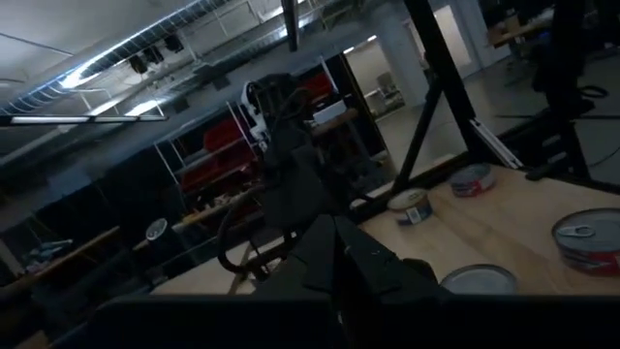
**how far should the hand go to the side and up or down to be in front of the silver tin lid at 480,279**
The offset is 184 millimeters to the right and 179 millimeters down.

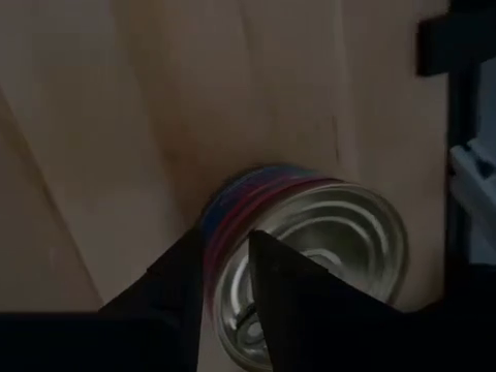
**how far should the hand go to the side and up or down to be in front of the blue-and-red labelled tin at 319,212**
The offset is 38 millimeters to the right and 1 millimeter up.

